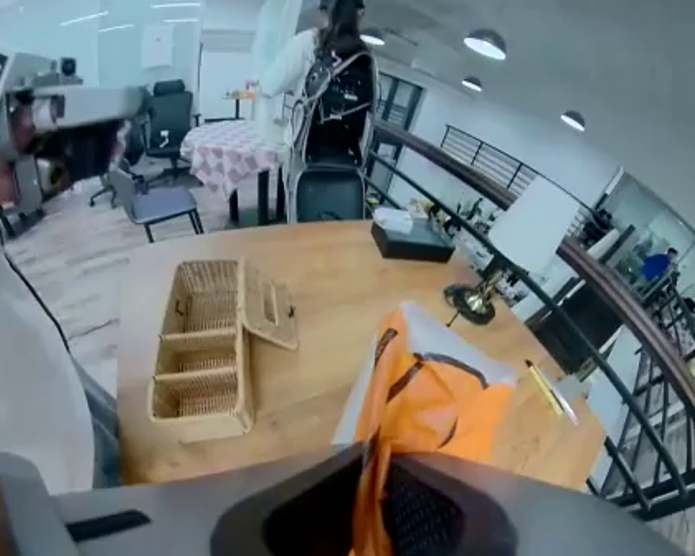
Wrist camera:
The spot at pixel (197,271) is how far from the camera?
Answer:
It's roughly 469mm from the lens.
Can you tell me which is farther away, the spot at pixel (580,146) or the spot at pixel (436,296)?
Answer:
That's the spot at pixel (580,146).
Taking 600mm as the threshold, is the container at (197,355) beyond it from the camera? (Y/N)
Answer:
N
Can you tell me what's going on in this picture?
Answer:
A gripper is at an orange and white item on a table that also holds a divided basket, a lamp and a black box, with a person and chairs in the room behind.
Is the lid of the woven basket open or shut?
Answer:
The basket's lid is open.
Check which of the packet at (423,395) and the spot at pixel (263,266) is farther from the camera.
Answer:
The spot at pixel (263,266) is the farther one.
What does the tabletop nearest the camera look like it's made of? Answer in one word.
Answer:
Wood
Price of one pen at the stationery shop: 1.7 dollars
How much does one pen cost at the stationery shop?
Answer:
One pen costs 1.7 dollars.
